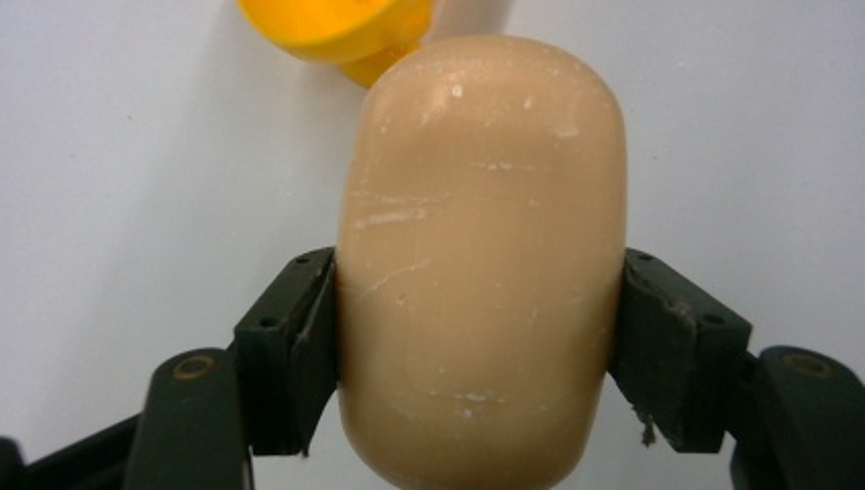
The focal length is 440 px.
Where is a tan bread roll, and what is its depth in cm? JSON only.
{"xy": [482, 241], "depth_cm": 7.8}
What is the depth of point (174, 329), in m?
0.18
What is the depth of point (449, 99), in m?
0.08
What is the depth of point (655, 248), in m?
0.17
